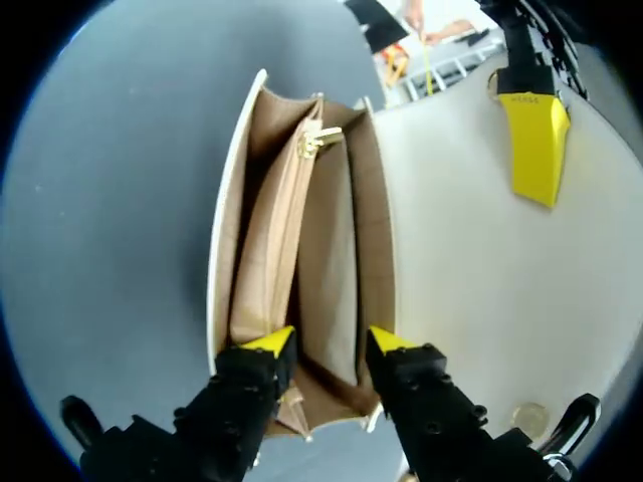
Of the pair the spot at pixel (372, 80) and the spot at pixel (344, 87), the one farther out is the spot at pixel (372, 80).
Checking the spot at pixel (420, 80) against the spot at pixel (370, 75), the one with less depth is the spot at pixel (370, 75).
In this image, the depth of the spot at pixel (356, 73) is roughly 336 mm.
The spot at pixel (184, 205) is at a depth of 146 mm.
